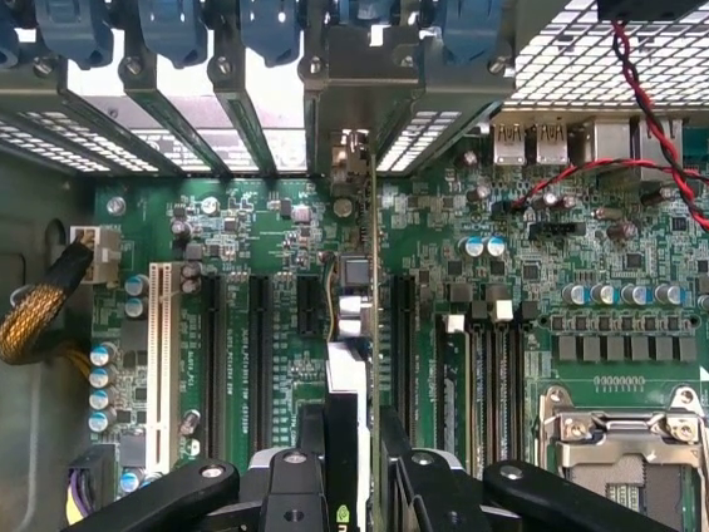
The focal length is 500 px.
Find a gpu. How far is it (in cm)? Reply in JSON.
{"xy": [351, 306], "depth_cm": 15.5}
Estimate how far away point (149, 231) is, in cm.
21.8
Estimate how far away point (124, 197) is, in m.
0.219
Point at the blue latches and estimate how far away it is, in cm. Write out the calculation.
Pixel: (173, 18)
Edges: (141, 18), (199, 9)
Span in the image = sqrt((199 - 141)^2 + (18 - 9)^2) = 59 px
True span ≈ 1.1 cm
Distance from the camera = focal length * true span / span in the image = 500 * 1.1 / 59 = 9.3 cm
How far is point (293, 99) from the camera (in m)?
0.123
